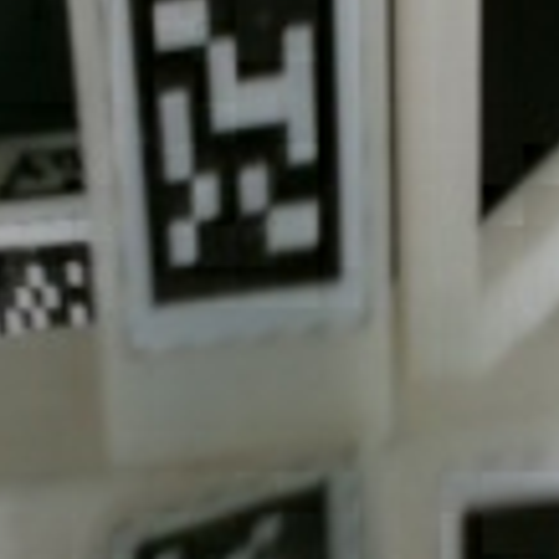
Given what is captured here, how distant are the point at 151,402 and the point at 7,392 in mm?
26

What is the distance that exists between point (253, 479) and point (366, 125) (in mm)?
24

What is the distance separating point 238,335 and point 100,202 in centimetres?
1.6

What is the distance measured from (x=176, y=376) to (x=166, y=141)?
0.046 feet

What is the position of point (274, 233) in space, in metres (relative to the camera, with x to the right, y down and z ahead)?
(-0.001, -0.003, 0.081)

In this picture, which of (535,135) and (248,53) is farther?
(535,135)

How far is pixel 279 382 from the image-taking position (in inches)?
3.29

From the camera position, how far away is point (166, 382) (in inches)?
3.30

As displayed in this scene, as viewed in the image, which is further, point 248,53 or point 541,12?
point 541,12

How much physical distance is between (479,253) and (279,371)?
0.081 ft

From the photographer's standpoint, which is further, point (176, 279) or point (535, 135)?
point (535, 135)

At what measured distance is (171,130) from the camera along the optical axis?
0.260 feet

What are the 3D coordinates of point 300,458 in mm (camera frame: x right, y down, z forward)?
(2, 11, 85)

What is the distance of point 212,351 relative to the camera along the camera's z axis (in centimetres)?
8.3

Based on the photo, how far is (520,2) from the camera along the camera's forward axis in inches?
6.67

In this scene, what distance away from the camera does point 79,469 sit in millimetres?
88

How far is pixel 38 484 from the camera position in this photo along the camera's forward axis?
87 mm

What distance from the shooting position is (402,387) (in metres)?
0.090

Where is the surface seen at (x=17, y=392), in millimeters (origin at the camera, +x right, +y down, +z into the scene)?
(-32, 8, 100)

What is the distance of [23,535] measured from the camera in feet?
0.288

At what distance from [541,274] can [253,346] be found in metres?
0.033
